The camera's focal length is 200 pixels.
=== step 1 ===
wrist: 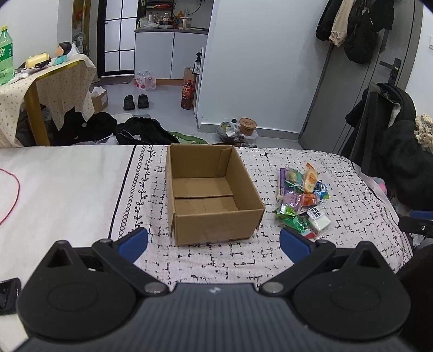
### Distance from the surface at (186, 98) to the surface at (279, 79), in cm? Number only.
87.3

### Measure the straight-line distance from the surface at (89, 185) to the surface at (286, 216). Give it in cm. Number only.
48.4

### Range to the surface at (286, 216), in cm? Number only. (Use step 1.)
41.8

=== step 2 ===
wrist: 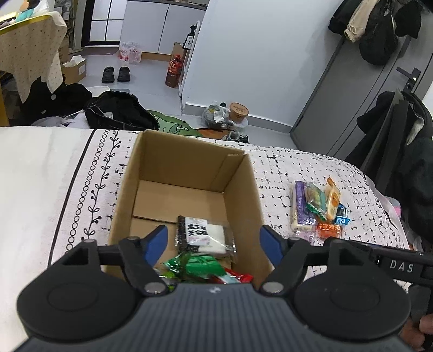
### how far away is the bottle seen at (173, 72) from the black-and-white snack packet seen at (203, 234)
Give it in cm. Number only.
159.7

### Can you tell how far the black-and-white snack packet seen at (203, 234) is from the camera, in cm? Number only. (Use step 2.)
24.8

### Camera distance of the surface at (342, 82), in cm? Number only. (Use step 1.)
112.9

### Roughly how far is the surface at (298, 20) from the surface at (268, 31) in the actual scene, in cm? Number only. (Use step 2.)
23.3

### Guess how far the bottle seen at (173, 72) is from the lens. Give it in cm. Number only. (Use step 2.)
147.5

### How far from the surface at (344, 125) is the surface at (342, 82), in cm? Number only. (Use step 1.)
32.7

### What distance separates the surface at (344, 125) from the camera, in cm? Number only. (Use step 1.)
116.6

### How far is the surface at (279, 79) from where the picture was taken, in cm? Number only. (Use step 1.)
137.7

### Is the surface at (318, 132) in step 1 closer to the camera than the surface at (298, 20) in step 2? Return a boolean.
false

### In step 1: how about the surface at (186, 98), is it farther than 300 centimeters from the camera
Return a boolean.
false

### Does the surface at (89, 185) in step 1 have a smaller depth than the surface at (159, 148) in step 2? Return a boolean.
false

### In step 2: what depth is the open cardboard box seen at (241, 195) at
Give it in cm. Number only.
28.1

